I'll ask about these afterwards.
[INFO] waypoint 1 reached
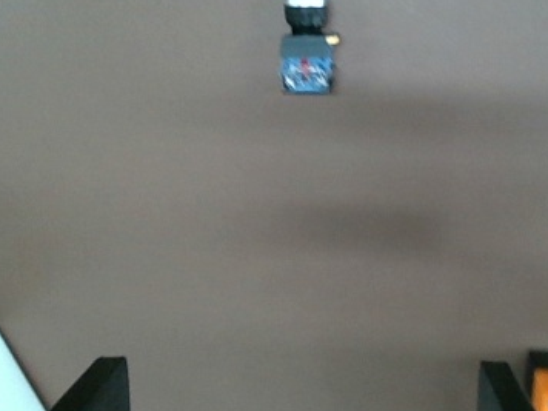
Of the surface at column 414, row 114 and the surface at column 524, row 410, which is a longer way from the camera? Seen from the camera, of the surface at column 414, row 114 and the surface at column 524, row 410 the further one is the surface at column 414, row 114.
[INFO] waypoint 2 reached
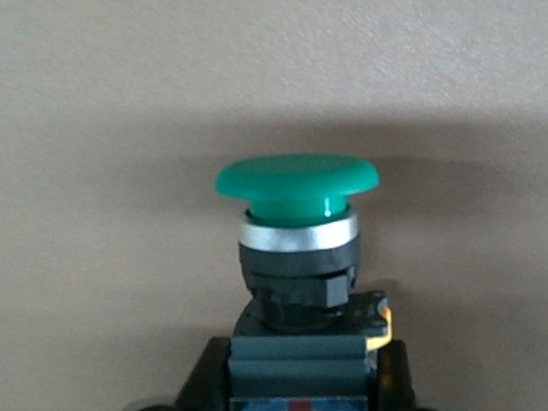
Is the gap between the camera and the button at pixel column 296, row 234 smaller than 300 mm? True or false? true
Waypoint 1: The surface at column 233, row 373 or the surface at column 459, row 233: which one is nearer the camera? Depth-wise, of the surface at column 233, row 373 and the surface at column 459, row 233, the nearer is the surface at column 459, row 233.
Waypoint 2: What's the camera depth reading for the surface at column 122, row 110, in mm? The range from the camera to the surface at column 122, row 110 is 184 mm.
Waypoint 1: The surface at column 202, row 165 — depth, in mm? The range from the camera to the surface at column 202, row 165 is 475 mm.
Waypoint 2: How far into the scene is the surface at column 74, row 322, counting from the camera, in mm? Measured from the camera, the surface at column 74, row 322 is 199 mm away.
